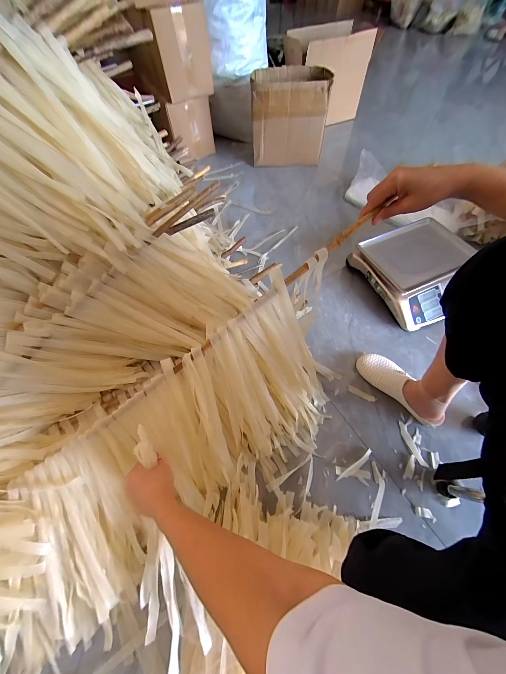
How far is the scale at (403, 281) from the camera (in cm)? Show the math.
Endpoints: (371, 237), (442, 320)
True size: about 36.6 cm
Size in pixels = sqrt((442 - 371)^2 + (320 - 237)^2) = 109 px
Focal length: about 240 px
Distance = focal length * true size / size in pixels = 240 * 36.6 / 109 = 80.6 cm
